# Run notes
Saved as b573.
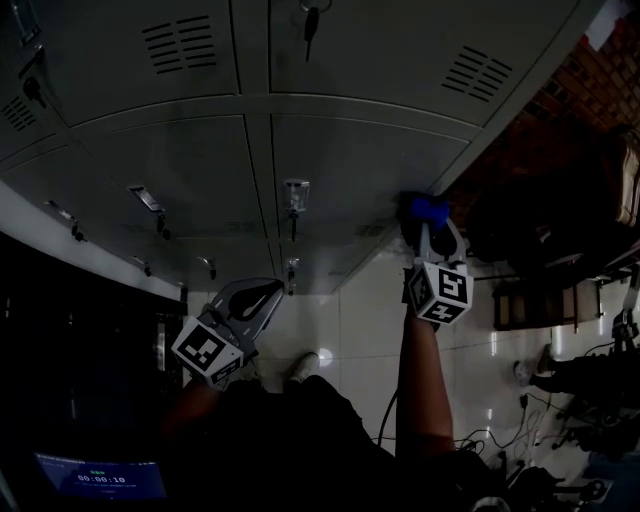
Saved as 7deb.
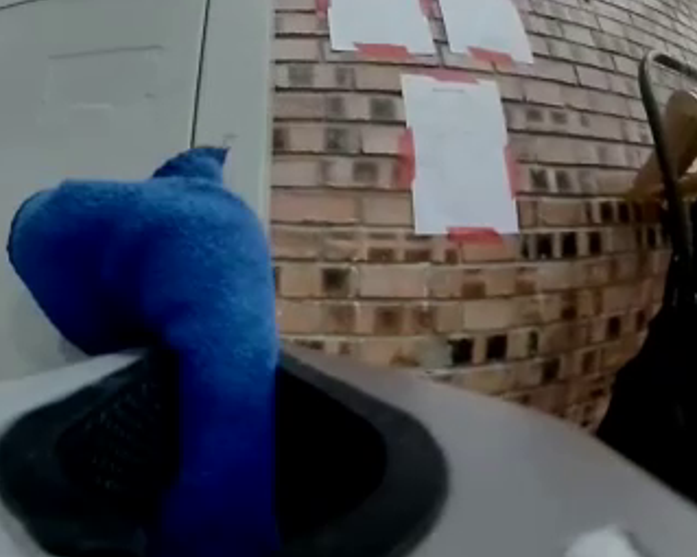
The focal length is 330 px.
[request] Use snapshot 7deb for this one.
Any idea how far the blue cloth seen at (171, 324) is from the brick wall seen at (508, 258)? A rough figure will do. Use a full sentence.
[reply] The direct distance between the blue cloth seen at (171, 324) and the brick wall seen at (508, 258) works out to 65 centimeters.
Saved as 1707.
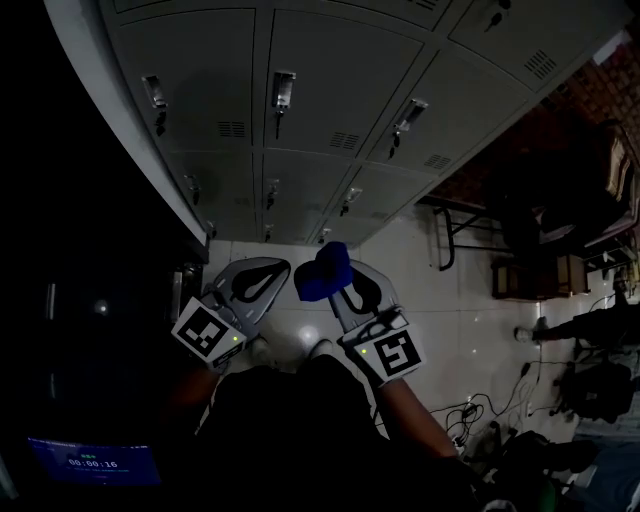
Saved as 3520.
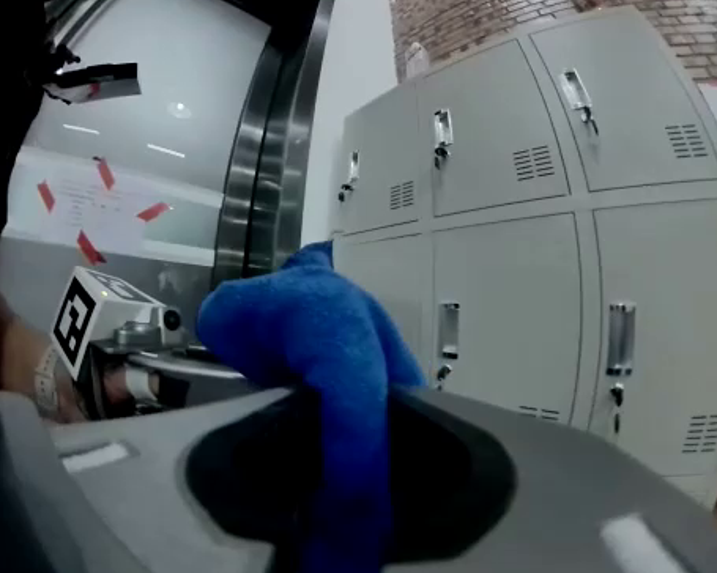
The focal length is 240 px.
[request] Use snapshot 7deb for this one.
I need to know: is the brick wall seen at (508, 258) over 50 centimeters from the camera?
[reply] Yes
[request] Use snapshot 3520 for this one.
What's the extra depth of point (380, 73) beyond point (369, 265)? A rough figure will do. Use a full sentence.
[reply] Compared with point (369, 265), point (380, 73) is farther from the lens by 32 centimeters.
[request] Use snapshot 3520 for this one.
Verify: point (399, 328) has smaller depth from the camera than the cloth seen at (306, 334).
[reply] No
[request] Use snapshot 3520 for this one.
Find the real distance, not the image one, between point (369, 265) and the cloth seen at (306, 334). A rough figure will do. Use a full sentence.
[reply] As the crow flies, point (369, 265) to the cloth seen at (306, 334) is 51 centimeters.
